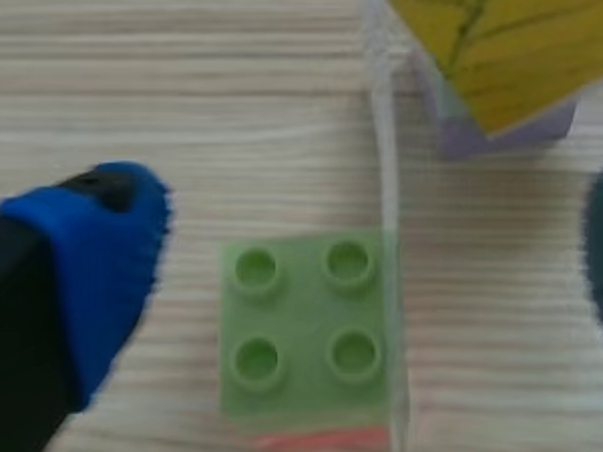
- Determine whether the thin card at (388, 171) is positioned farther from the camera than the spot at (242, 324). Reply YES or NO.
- YES
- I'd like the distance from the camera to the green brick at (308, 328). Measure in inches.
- around 5.2 in
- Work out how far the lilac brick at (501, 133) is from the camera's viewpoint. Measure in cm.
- around 17.2 cm
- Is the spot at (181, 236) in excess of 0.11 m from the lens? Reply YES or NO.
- YES
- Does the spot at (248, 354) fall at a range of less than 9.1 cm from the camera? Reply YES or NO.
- NO
